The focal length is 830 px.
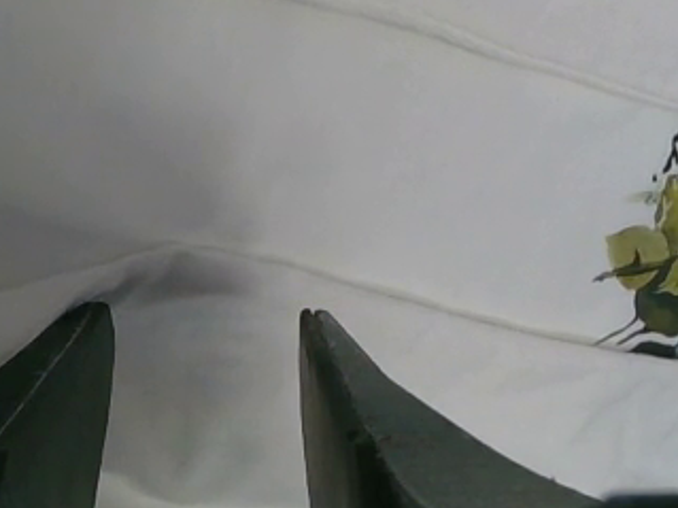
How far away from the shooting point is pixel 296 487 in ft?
0.664

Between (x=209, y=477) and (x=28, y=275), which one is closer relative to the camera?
(x=28, y=275)

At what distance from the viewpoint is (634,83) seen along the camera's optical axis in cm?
21.2

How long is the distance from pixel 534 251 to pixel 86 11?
0.432ft

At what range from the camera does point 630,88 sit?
21.1 centimetres

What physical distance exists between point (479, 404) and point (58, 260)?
127mm

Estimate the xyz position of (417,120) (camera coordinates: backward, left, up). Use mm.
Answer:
(-177, -16, 29)

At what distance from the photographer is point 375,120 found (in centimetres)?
17.0

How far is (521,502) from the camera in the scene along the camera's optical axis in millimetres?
71

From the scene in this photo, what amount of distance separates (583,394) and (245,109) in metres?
0.148

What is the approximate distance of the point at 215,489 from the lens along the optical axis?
0.615 ft

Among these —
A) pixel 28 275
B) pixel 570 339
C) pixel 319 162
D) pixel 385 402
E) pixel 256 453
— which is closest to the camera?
pixel 385 402

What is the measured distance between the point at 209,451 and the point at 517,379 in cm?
9.2

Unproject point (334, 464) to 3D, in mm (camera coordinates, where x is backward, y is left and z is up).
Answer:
(-95, 1, -23)

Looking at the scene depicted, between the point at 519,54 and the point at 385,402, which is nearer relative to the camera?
the point at 385,402

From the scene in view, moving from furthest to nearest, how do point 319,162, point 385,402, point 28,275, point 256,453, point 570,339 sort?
point 570,339, point 256,453, point 319,162, point 28,275, point 385,402

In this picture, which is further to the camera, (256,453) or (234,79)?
(256,453)

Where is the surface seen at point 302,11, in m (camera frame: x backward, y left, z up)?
(-0.151, 0.007, 0.045)

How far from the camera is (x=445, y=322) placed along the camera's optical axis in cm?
20.7

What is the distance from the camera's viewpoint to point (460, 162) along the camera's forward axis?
0.620 ft

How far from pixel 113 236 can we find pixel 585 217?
12.9cm

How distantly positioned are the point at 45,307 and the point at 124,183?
2.6 cm

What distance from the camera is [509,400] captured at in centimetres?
23.4
